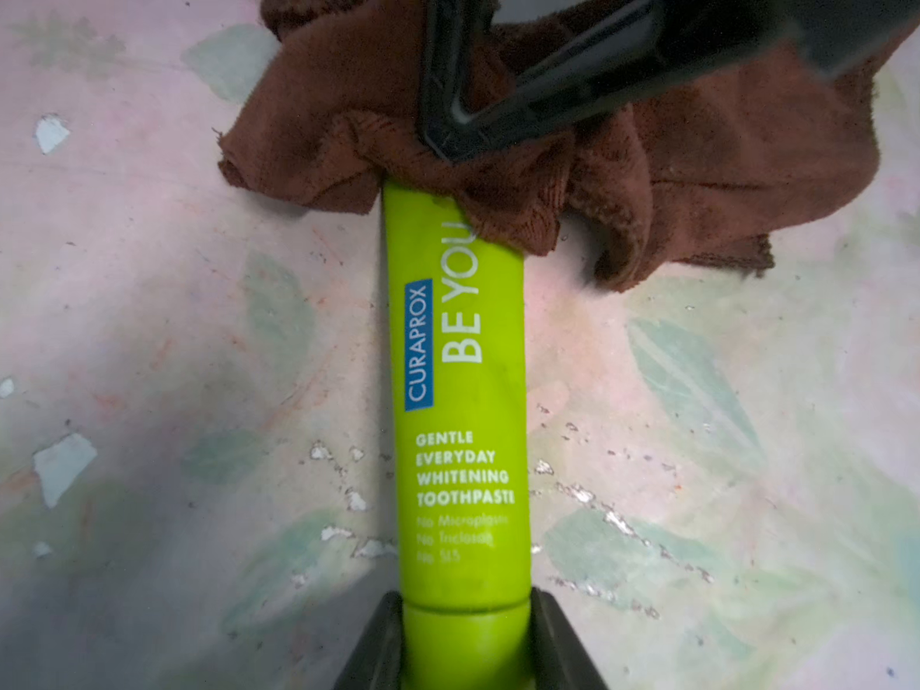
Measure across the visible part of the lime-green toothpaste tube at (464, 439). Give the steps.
True size ≈ 3.1 cm
Edges: (395, 442), (525, 437)
Size in the image = √((525 − 395)² + (442 − 437)²) = 130 px
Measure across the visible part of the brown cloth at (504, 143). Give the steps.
True size ≈ 18.2 cm
Edges: (236, 121), (873, 174)
Size in the image = √((873 − 236)² + (174 − 121)²) = 639 px
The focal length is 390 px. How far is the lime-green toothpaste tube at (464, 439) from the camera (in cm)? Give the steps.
Distance = focal length × true size ÷ size in the image = 390 × 3.1 ÷ 130 = 9.3 cm
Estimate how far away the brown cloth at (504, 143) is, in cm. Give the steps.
Distance = focal length × true size ÷ size in the image = 390 × 18.2 ÷ 639 = 11.1 cm
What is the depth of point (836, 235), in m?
0.135
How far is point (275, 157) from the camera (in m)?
0.100
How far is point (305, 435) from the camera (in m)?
0.104
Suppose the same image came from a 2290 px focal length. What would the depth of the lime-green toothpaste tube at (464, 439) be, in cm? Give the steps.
Distance = focal length × true size ÷ size in the image = 2290 × 3.1 ÷ 130 = 54.6 cm
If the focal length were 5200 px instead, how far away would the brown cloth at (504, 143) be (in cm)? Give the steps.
Distance = focal length × true size ÷ size in the image = 5200 × 18.2 ÷ 639 = 148.1 cm
